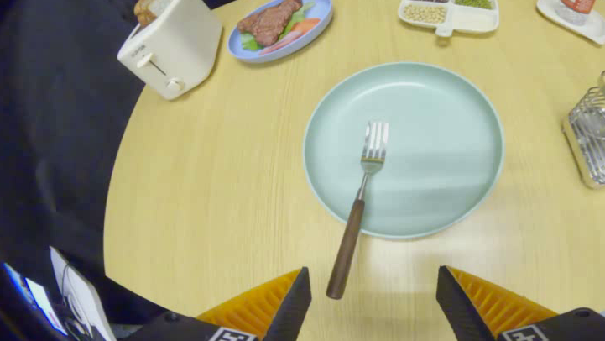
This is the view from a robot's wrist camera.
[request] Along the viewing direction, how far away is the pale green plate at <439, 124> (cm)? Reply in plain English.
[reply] Close to 25.0 cm.
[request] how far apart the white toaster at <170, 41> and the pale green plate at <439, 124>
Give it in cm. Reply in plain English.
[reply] It comes to 40.2 cm.
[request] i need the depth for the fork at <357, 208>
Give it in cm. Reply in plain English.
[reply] That's 22.3 cm.
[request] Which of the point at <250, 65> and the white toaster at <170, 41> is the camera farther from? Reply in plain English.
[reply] The point at <250, 65> is further.
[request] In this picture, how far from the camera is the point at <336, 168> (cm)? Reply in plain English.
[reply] 27.7 cm, roughly.
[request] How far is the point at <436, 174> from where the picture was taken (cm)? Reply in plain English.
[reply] Depth: 23.3 cm.
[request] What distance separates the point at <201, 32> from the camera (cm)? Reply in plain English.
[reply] Roughly 41.3 cm.
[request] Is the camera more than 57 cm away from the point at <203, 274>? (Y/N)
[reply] N
